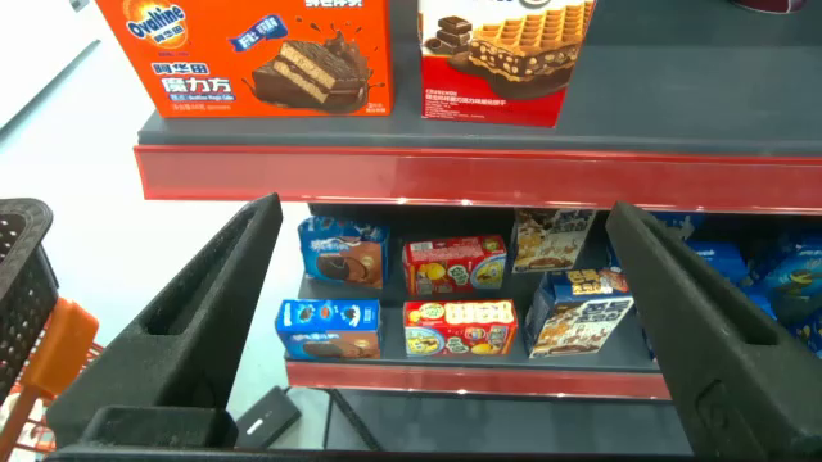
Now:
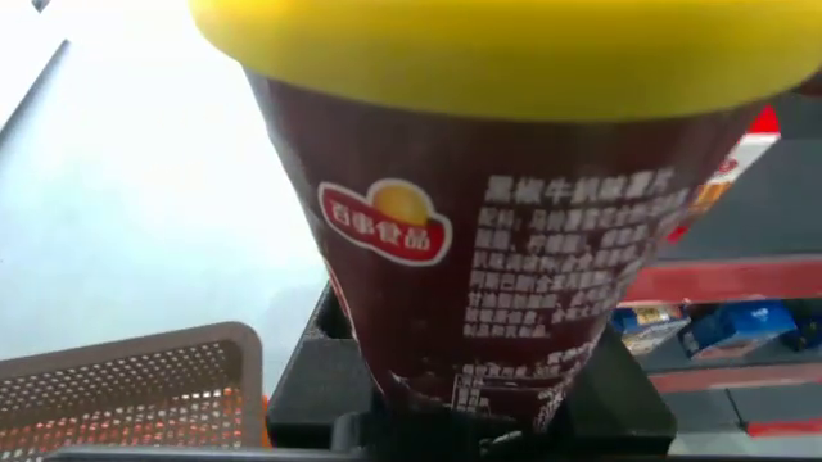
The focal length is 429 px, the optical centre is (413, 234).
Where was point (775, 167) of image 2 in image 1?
[777, 46]
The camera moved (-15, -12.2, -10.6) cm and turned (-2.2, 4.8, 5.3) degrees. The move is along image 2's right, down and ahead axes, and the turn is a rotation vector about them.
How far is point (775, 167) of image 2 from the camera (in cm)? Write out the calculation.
Match in image 1: (777, 46)
Lens distortion: small
With the camera's turn undone = (777, 46) rotated by (2.2, -4.8, -5.3) degrees = (707, 9)
Disparity in y = 9 − 167 = -158 px
Pixels from centre = 9 − 234 = -225 px
Depth = (focal length × move down − pixels from centre × move ahead) ÷ disparity = (429 × (-12.2) − (-225) × (-10.6)) ÷ (-158) = (-5233.8 − 2385) ÷ (-158) = -7618.8 ÷ (-158) = 48.2 cm
